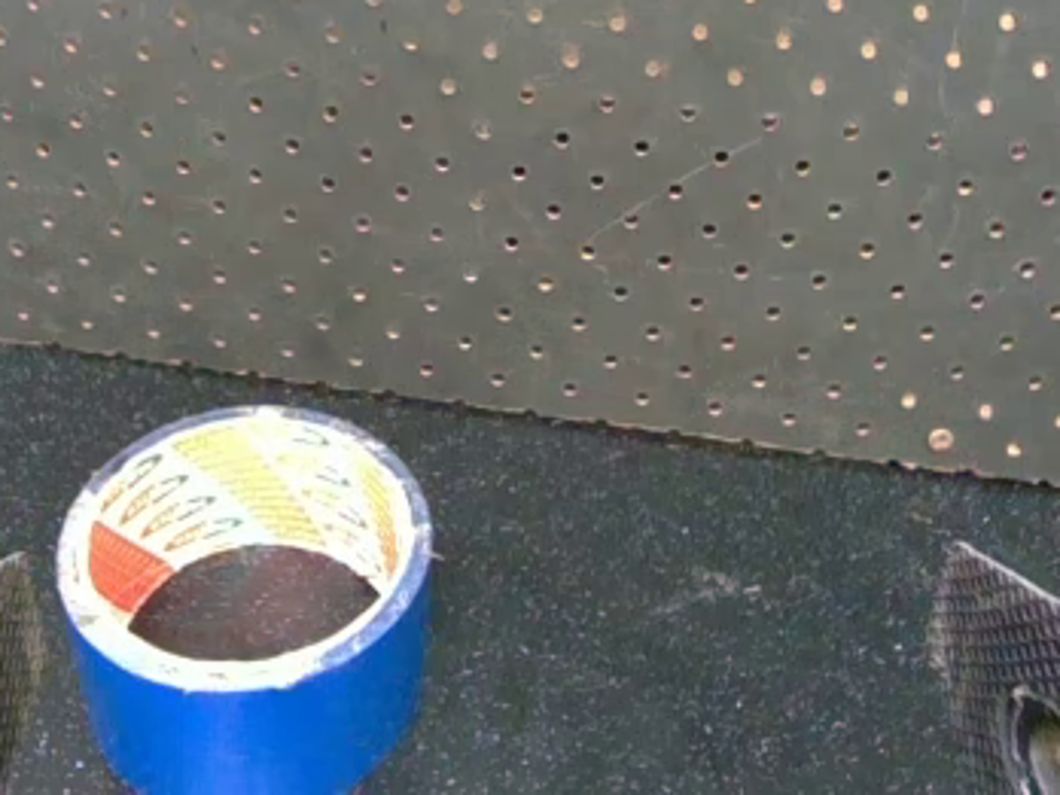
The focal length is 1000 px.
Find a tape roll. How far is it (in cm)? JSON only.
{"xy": [233, 708], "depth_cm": 22.0}
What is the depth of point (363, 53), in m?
0.323
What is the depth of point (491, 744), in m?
0.252
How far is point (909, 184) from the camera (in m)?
0.312
